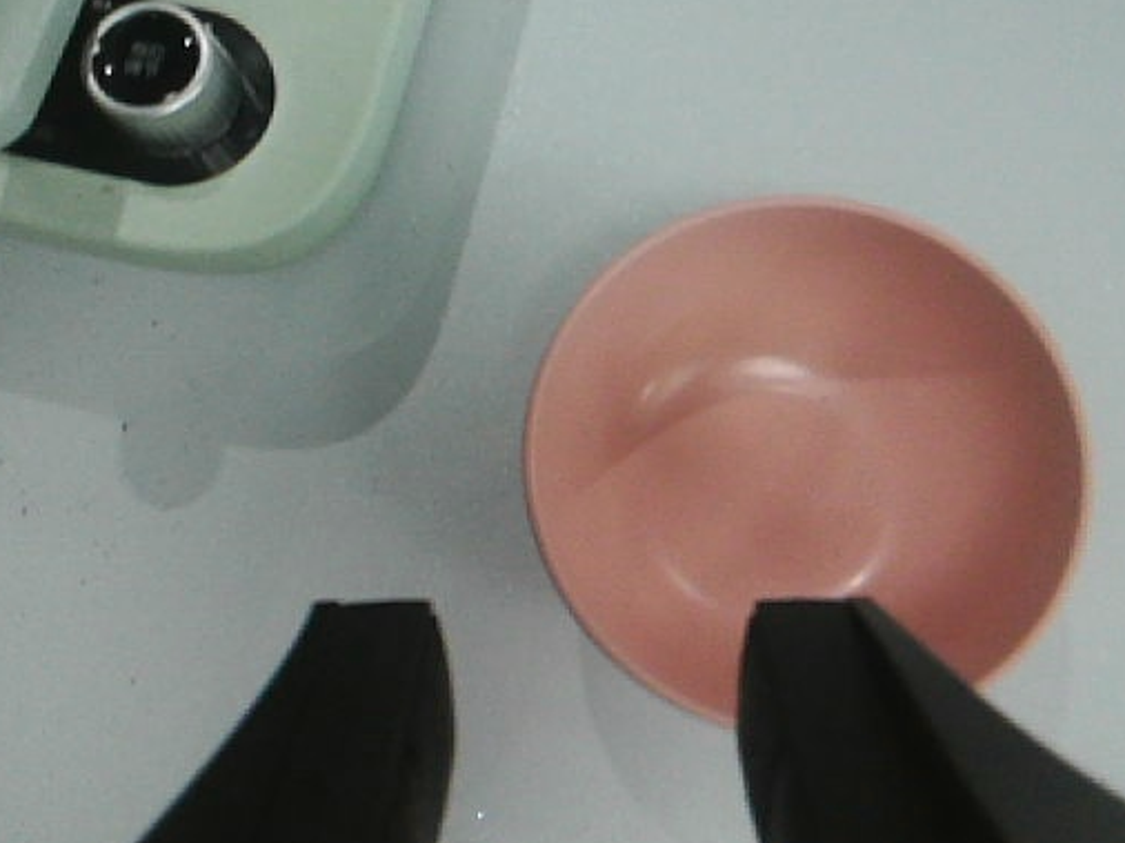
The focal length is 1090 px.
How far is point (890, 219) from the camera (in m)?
0.268
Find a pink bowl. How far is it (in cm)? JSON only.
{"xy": [794, 401], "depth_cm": 29.9}
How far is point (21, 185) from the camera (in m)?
0.278
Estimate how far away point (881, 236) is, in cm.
27.3
